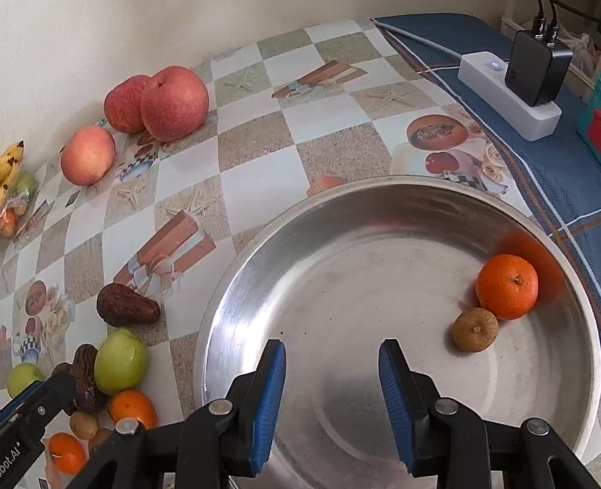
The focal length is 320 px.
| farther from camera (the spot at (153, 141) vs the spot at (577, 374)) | the spot at (153, 141) |
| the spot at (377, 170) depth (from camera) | 0.226m |
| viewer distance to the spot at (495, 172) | 0.204m |
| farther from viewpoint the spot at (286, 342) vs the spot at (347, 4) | the spot at (347, 4) |
